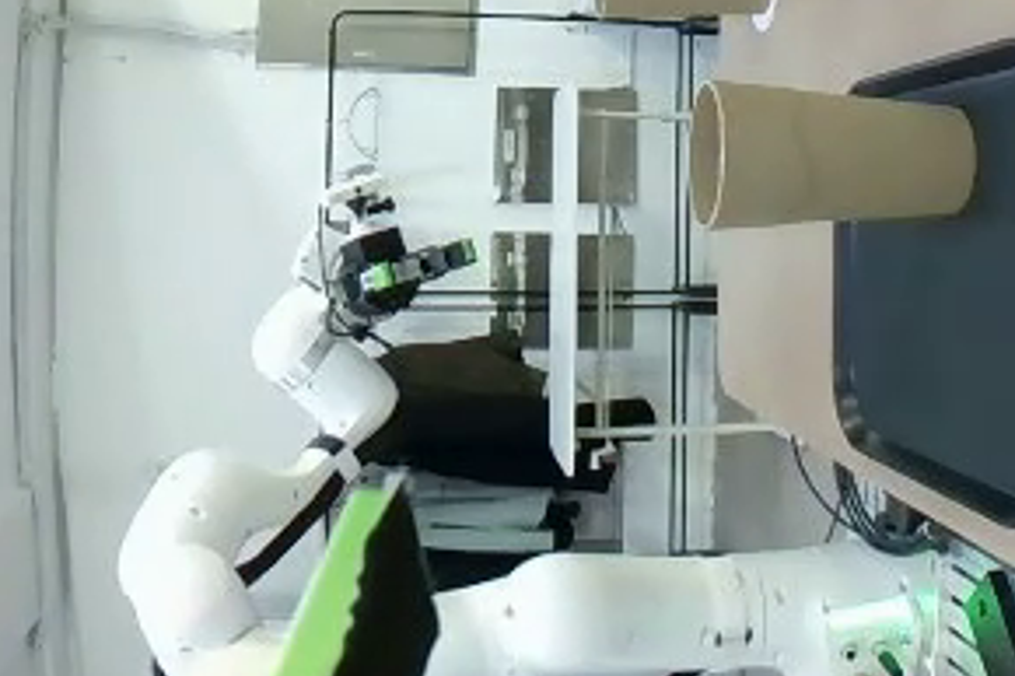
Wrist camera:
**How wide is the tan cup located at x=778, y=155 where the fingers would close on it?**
~2.7 inches

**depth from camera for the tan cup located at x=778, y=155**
~27.0 inches

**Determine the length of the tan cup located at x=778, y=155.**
~6.7 inches

